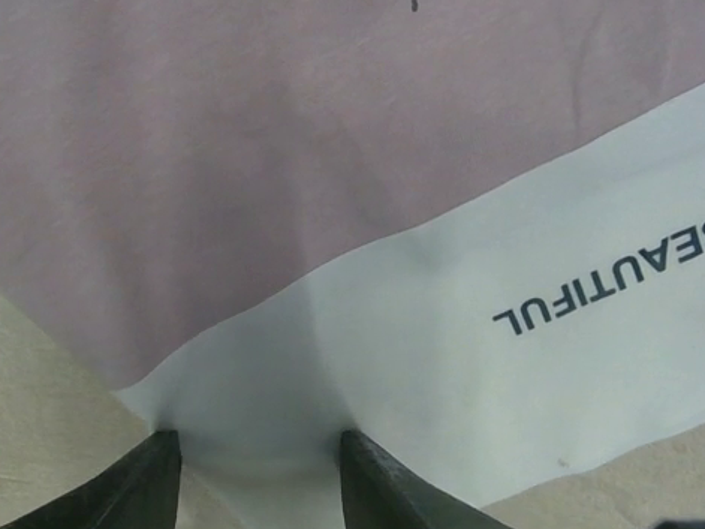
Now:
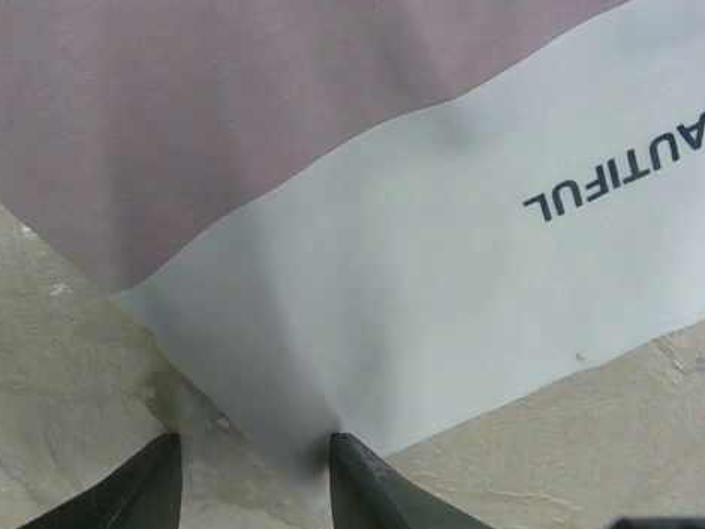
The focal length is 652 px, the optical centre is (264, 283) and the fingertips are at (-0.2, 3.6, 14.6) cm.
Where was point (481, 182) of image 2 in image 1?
[450, 299]
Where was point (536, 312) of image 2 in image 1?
[515, 418]
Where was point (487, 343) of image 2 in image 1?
[468, 450]
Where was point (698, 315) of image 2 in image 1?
[682, 426]
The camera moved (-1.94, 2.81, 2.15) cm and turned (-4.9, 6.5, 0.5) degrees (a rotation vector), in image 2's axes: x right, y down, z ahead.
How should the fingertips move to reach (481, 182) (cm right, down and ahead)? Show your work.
In image 1: (450, 299)
Lens distortion: small
Without the rotation = (450, 299) rotated by (4.9, -6.5, -0.5) degrees = (372, 242)
Disparity in x = 372 - 481 = -109 px
Pixels from centre = 372 - 264 = 108 px
Depth = (focal length · move right - pixels from centre · move ahead) / disparity = (652 · (-1.94) - 108 · 2.15) / (-109) = (-1264.88 - 232.2) / (-109) = -1497.08 / (-109) = 13.7 cm
Right of the camera = (x - centre x) · depth / focal length = (481 - 264) · 13.7 / 652 = 4.6 cm
Down from the camera = (y - centre y) · depth / focal length = (182 - 283) · 13.7 / 652 = -2.1 cm
Offset = (right, down, depth) - fingertips = (4.6, -2.1, 13.7) - (-0.2, 3.6, 14.6) = (4.8, -5.7, -0.9) cm
Is that point where the fingertips would close? no
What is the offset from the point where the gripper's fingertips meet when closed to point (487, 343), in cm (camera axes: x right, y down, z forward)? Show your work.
In image 1: (468, 450)
Lens distortion: small
Without the rotation = (468, 450) rotated by (4.9, -6.5, -0.5) degrees = (388, 386)
Disparity in x = 388 - 487 = -99 px
Pixels from centre = 388 - 264 = 124 px
Depth = (focal length · move right - pixels from centre · move ahead) / disparity = (652 · (-1.94) - 124 · 2.15) / (-99) = (-1264.88 - 266.6) / (-99) = -1531.48 / (-99) = 15.5 cm
Right of the camera = (x - centre x) · depth / focal length = (487 - 264) · 15.5 / 652 = 5.3 cm
Down from the camera = (y - centre y) · depth / focal length = (343 - 283) · 15.5 / 652 = 1.4 cm
Offset = (right, down, depth) - fingertips = (5.3, 1.4, 15.5) - (-0.2, 3.6, 14.6) = (5.5, -2.2, 0.9) cm
Is that point where the fingertips would close? no
